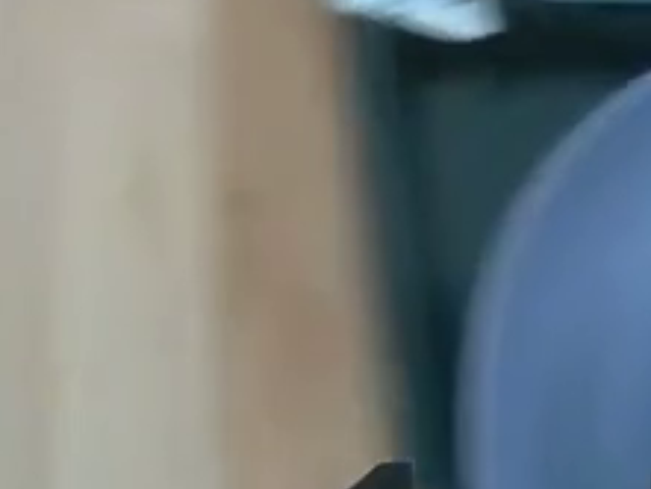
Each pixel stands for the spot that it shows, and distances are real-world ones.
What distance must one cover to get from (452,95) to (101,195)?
111mm

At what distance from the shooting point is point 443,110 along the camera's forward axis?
30.3 centimetres

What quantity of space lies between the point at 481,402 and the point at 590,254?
6.0 centimetres

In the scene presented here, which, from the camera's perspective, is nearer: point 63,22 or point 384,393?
point 384,393

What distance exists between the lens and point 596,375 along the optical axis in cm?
24.5

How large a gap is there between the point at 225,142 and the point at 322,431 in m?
0.097

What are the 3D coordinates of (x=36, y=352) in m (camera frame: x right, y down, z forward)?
(-0.076, 0.029, 0.266)

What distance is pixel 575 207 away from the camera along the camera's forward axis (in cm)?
25.2

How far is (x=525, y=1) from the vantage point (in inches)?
12.32

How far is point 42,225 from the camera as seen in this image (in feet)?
0.937

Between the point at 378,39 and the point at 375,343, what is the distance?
0.320 feet

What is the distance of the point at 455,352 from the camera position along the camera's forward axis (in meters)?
0.257

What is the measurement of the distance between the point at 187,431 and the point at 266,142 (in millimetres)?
94

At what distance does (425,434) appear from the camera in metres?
0.242

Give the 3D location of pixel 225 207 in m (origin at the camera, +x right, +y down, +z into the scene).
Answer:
(-0.028, -0.010, 0.289)

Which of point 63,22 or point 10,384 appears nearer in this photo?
point 10,384

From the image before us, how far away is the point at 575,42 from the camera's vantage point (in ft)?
1.028

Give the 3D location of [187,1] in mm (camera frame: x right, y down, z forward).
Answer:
(-44, -78, 328)

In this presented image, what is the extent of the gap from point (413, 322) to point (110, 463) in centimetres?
8.7

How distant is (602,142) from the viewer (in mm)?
256
